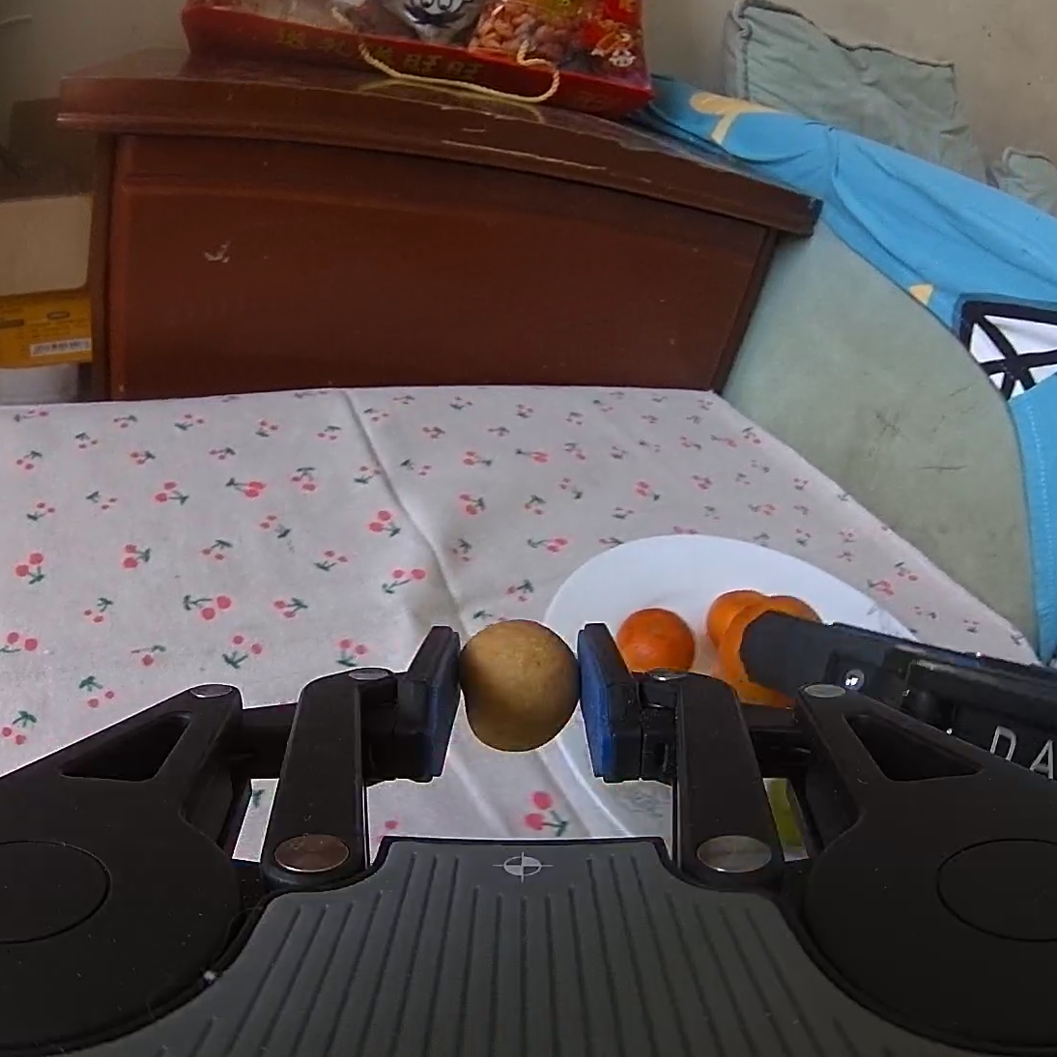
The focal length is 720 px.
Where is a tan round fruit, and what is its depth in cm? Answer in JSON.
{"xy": [515, 667], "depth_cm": 12.9}
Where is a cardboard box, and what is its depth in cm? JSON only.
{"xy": [16, 213], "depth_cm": 38.3}
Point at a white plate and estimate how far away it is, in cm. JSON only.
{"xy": [681, 570], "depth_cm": 32.7}
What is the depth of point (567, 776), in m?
0.229
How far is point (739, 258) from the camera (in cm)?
48.5
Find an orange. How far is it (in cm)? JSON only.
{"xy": [655, 636], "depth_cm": 25.9}
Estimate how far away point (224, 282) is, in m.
0.363
